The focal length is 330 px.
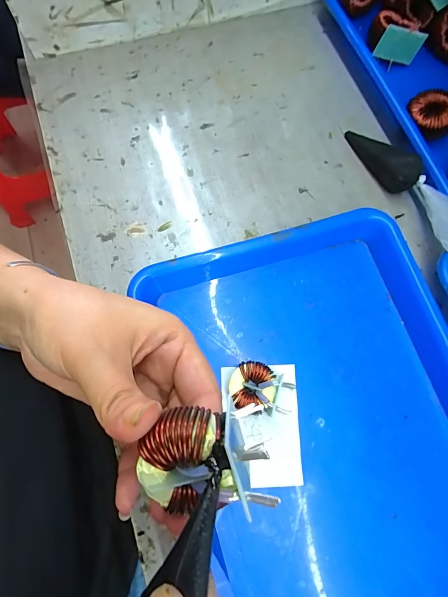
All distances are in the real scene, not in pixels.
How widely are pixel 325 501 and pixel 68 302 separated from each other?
244mm

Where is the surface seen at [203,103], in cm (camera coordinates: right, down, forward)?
(-2.2, -21.7, 36.2)

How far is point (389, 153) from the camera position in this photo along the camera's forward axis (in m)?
0.326

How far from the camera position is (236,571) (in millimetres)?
241

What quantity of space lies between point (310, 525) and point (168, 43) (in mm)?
511

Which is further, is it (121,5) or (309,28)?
(309,28)

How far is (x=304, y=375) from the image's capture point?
0.284 meters

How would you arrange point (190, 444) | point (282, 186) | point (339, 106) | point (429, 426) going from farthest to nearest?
point (339, 106) → point (282, 186) → point (429, 426) → point (190, 444)

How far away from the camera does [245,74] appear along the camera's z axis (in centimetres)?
37.5

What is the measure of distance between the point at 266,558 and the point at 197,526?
0.620 ft

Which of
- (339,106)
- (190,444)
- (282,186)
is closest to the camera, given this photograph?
(190,444)

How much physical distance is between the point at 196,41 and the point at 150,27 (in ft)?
0.178

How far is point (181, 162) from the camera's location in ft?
1.123

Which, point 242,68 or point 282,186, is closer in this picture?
point 282,186

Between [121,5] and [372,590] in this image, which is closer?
[372,590]

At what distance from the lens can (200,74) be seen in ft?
1.220

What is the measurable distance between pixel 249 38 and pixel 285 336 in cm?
36.1

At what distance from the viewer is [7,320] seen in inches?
7.19

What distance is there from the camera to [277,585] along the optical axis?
0.242m

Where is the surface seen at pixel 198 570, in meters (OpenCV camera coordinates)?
(-0.008, 0.086, 0.103)

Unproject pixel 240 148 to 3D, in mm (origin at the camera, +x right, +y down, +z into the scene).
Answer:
(18, -160, 349)

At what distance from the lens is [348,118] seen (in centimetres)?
36.9
